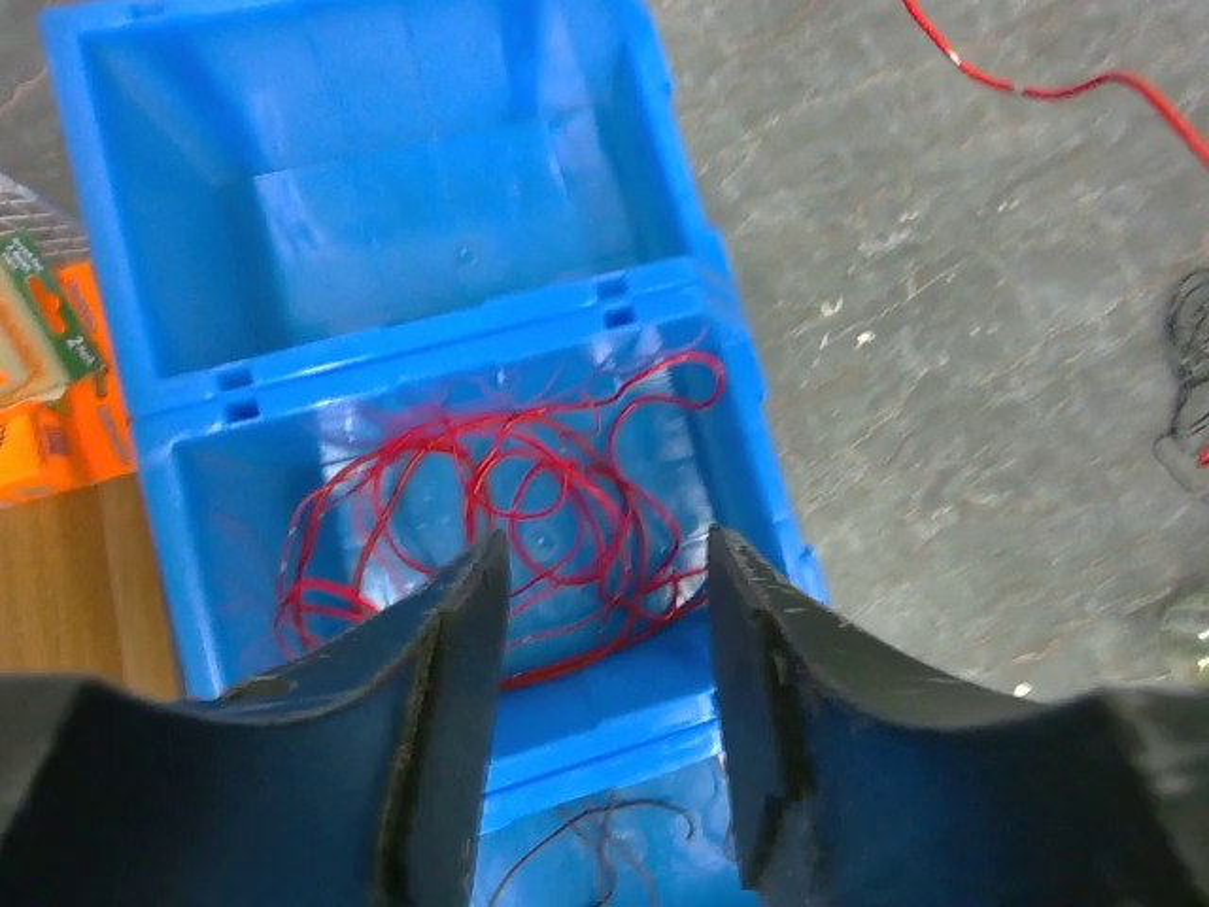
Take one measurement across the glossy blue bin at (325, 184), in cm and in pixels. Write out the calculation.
Actual size ≈ 24.4 cm
Opposite edges: (86, 215), (667, 78)
Apparent size = √((667 − 86)² + (215 − 78)²) = 597 px
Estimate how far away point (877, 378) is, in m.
0.397
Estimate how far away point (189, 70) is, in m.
0.290
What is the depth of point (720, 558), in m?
0.135
